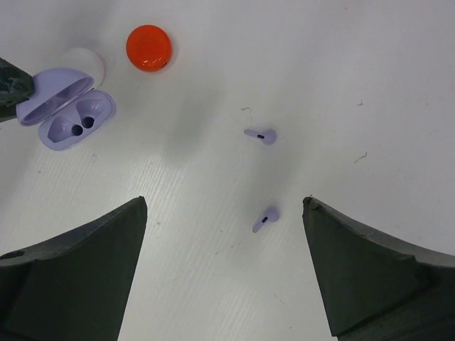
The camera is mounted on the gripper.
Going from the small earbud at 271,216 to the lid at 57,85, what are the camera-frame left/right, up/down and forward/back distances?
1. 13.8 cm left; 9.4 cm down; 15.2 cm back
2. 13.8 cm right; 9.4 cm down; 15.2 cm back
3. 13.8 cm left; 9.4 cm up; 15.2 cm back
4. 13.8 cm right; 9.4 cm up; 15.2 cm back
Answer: 3. 13.8 cm left; 9.4 cm up; 15.2 cm back
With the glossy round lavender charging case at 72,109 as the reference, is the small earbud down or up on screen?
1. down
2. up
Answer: 1. down
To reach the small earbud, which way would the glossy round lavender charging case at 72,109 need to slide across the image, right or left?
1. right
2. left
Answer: 1. right
